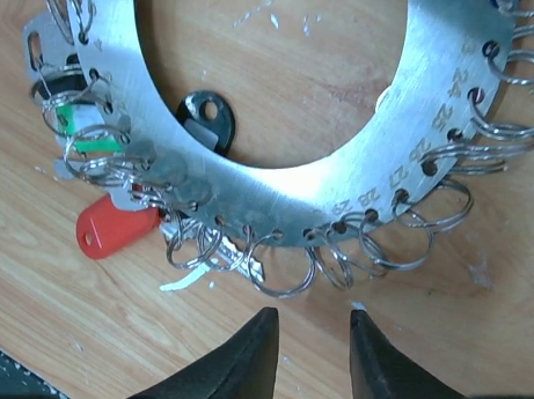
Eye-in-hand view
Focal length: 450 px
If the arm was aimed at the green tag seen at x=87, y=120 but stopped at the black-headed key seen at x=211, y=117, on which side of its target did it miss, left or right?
right
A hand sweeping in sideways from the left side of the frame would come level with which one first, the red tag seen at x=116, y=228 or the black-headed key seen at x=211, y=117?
the red tag
